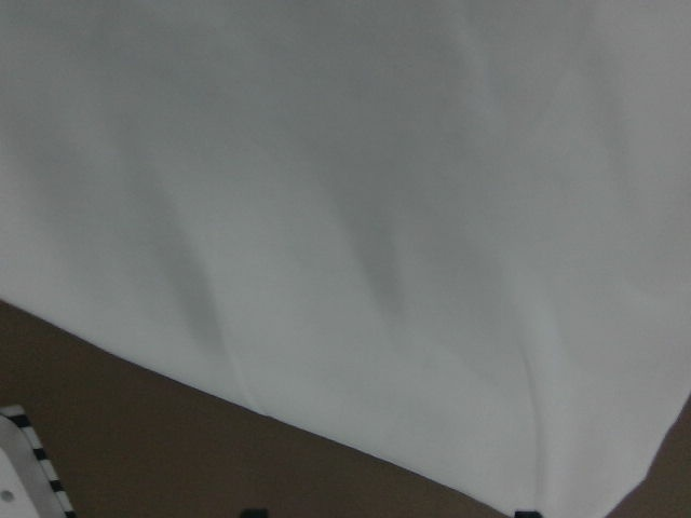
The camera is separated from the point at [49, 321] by 8.9 in.
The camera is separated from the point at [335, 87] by 7.8 in.
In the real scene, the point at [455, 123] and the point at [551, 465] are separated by 6.8 in, point to point.
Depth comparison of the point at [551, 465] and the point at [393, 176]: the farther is the point at [551, 465].
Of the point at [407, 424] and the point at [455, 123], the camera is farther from the point at [407, 424].
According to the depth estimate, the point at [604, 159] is 8.0 in from the camera.
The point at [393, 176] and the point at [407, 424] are 4.7 in apart.
